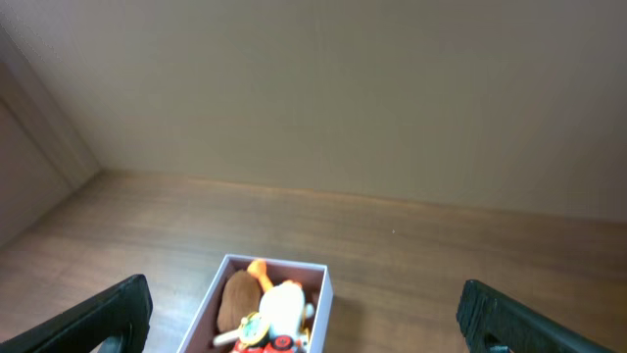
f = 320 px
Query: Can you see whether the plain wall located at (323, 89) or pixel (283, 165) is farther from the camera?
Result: Pixel (283, 165)
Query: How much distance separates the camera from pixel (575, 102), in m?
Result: 0.489 metres
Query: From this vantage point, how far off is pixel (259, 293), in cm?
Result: 52.5 centimetres
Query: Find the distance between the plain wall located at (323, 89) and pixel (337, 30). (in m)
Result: 0.114 metres
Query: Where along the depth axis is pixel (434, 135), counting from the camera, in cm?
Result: 60.4 centimetres
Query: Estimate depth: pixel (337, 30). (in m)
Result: 0.530 metres
